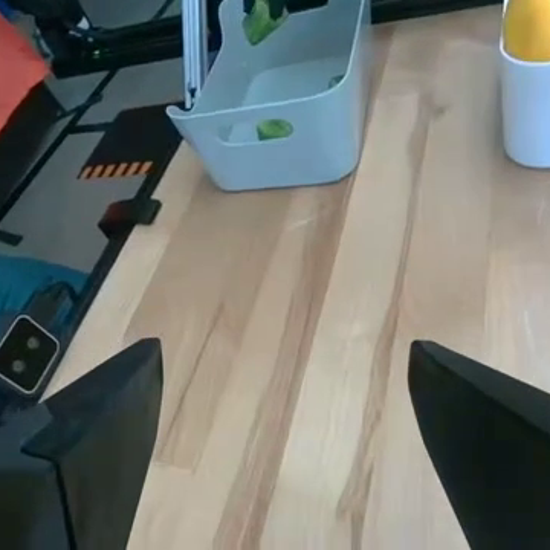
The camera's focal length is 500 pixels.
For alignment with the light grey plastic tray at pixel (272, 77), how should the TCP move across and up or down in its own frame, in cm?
Right 1.9 centimeters, up 7.0 centimeters.
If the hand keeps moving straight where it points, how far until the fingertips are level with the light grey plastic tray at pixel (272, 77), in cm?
About 44.1 centimeters.
